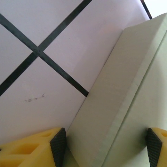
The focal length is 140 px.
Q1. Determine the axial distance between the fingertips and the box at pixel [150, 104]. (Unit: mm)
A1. around 8 mm

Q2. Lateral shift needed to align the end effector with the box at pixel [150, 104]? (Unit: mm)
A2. 30 mm right

